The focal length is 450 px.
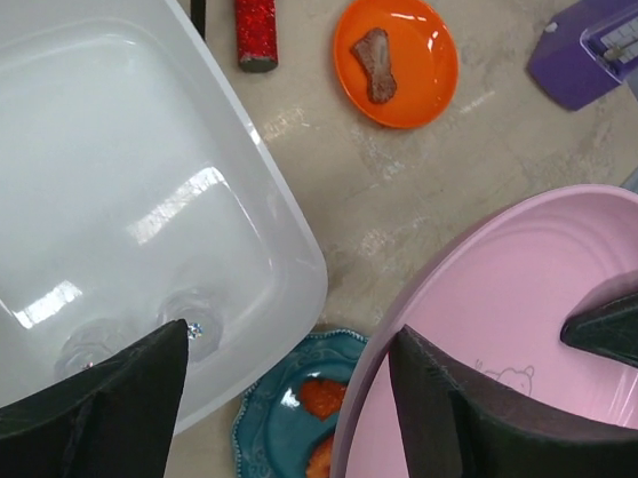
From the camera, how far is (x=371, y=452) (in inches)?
6.26

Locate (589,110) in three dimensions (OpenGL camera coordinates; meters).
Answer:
(0.361, 0.171, -0.602)

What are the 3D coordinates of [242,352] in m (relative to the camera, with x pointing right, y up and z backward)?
(-0.069, -0.103, -0.397)

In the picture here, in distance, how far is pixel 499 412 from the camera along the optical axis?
0.07 meters

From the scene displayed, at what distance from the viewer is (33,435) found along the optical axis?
0.206 ft

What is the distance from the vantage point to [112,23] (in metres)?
0.40

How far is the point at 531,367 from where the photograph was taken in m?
0.21

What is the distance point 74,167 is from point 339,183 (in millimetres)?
255

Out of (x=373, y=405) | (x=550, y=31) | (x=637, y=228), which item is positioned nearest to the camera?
(x=373, y=405)

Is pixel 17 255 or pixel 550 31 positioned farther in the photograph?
pixel 550 31

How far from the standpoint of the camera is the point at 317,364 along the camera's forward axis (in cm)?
45.2

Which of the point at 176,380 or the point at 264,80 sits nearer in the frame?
the point at 176,380

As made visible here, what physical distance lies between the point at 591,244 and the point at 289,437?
34.9 cm

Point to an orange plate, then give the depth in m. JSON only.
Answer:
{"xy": [395, 56], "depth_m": 0.502}

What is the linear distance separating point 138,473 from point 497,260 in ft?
0.48

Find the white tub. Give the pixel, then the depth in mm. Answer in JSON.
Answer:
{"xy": [110, 182], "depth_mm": 403}

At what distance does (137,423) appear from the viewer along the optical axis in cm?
10.1

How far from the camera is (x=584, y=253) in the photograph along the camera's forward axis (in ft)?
0.64

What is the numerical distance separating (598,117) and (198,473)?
657 mm
